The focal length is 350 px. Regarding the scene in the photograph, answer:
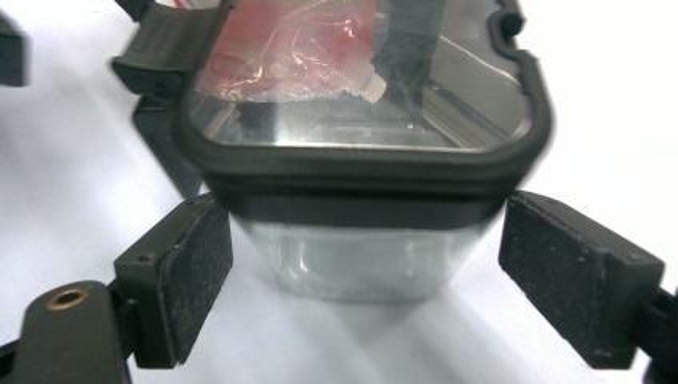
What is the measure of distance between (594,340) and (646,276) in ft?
0.050

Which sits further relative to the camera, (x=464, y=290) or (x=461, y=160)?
(x=464, y=290)

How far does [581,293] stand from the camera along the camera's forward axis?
69mm

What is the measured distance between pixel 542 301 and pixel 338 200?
0.053m

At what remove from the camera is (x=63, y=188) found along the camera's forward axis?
0.170 m

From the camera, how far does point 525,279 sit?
85mm

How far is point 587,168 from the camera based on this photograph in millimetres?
156

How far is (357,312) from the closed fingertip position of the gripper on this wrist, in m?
0.043

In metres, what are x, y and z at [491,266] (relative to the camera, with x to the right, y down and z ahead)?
(0.060, 0.029, 0.136)

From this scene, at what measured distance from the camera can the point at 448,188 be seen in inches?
2.65

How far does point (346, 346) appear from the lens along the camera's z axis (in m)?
0.124

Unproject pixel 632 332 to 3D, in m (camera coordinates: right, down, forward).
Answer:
(0.055, 0.026, 0.065)

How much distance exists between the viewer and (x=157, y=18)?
0.392 ft

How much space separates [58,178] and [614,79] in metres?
0.294

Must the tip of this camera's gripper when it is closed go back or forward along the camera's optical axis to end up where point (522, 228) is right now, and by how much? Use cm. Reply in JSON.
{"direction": "back", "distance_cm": 2.8}

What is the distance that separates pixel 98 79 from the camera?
0.210 metres

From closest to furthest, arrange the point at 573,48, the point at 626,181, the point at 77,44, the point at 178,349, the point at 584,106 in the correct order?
the point at 178,349 < the point at 626,181 < the point at 584,106 < the point at 573,48 < the point at 77,44

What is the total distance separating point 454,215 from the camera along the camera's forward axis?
2.84 inches

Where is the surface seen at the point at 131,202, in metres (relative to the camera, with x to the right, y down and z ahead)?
(-0.097, 0.005, 0.163)

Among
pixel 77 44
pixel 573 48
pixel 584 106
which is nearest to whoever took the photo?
pixel 584 106

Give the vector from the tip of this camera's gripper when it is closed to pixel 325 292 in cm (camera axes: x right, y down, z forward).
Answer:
(-1.4, 3.2, 2.1)

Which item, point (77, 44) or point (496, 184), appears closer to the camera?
point (496, 184)

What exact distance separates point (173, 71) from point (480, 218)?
0.089 metres

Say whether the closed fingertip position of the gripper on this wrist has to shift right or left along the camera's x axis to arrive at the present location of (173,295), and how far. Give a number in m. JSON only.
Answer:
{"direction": "left", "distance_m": 0.039}

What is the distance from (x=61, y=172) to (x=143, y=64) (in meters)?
0.111

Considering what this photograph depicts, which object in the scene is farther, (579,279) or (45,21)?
(45,21)

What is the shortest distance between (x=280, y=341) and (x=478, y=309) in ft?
0.242
